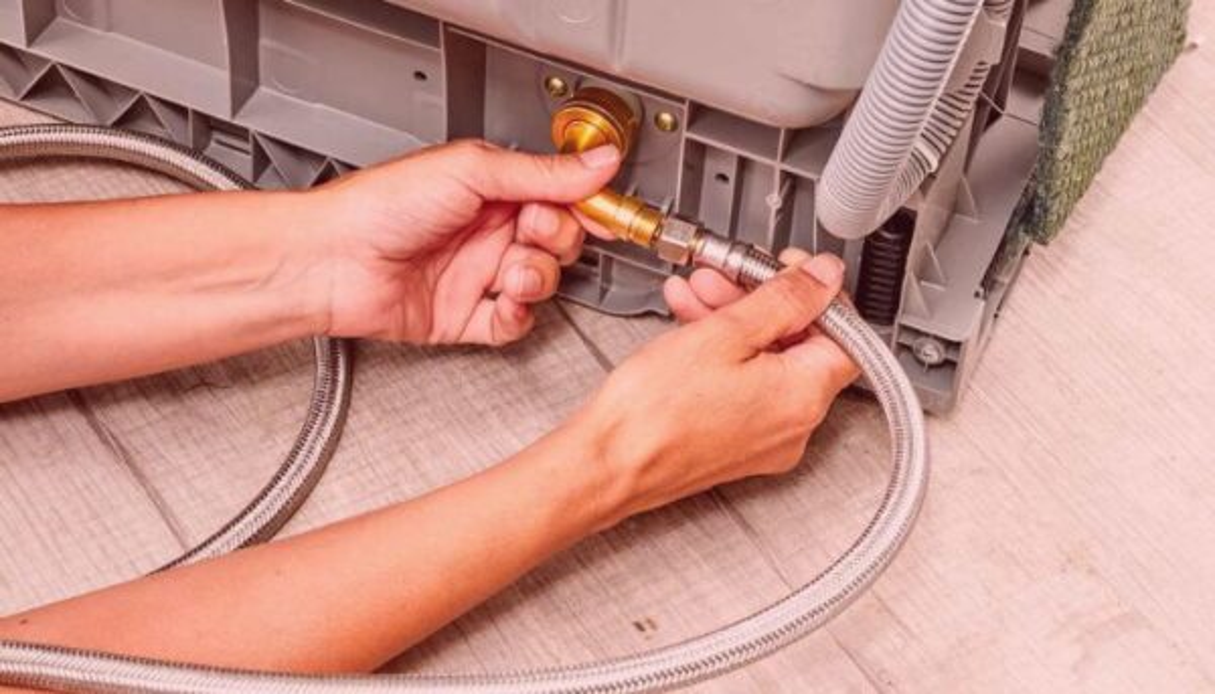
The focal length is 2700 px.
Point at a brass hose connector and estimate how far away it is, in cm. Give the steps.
Position in the image: (636, 213)
Edge pixels: (561, 106), (746, 286)
Apparent size = √((746 − 561)² + (286 − 106)²) = 258 px
Physical size ≈ 12.0 cm
Distance = focal length × physical size ÷ apparent size = 2700 × 12.0 ÷ 258 = 125.6 cm
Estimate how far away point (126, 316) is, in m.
1.250
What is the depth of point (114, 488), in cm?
127.8
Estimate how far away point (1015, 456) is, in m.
1.307
